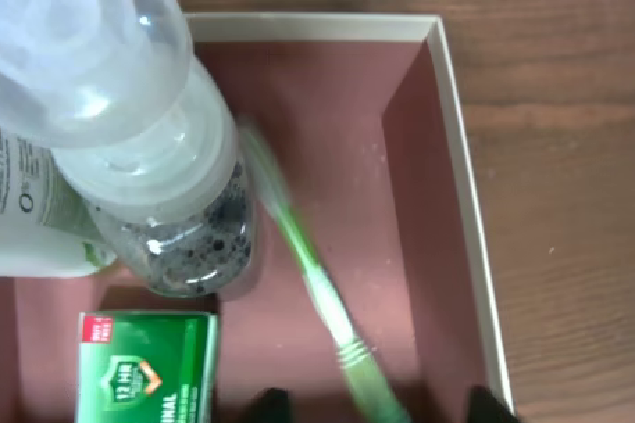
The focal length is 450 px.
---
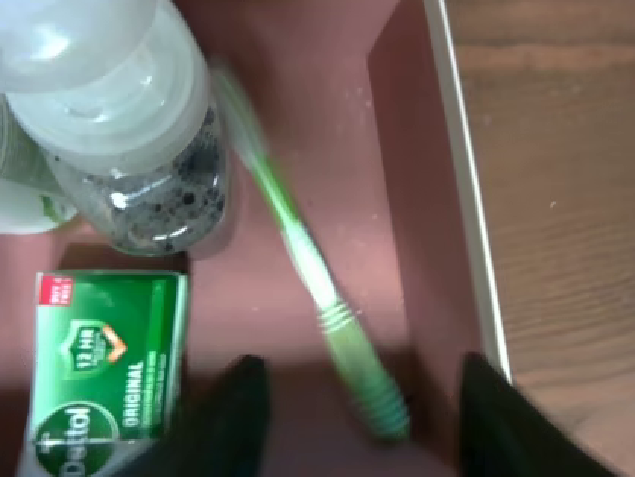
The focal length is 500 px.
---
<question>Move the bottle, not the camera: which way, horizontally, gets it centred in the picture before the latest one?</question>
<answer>Right</answer>
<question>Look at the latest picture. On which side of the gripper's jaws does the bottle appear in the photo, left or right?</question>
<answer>Left</answer>
